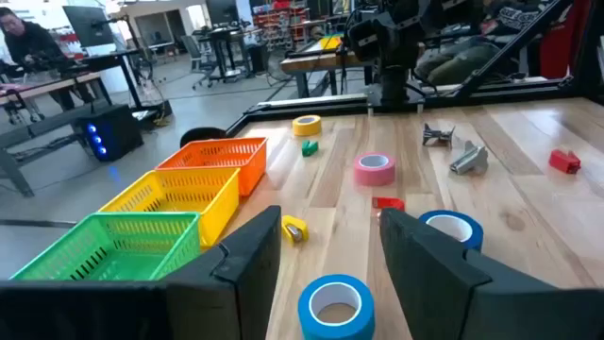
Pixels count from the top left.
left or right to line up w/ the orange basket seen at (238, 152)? left
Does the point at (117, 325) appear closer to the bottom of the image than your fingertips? yes
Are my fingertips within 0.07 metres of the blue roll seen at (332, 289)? no
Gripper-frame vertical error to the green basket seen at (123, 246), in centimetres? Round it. down by 16 centimetres
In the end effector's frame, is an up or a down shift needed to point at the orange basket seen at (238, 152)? down
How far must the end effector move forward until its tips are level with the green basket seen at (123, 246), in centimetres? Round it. about 22 centimetres
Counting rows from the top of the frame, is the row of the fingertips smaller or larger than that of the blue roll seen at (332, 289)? smaller
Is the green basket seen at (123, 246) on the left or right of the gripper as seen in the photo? left
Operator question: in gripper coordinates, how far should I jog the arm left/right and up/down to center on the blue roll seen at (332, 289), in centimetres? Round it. right by 1 centimetre, down by 13 centimetres
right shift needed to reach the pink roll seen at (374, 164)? yes
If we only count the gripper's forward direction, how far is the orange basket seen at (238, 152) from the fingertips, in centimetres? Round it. about 42 centimetres
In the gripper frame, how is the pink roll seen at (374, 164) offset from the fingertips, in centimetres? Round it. right by 10 centimetres; down by 9 centimetres; forward by 35 centimetres
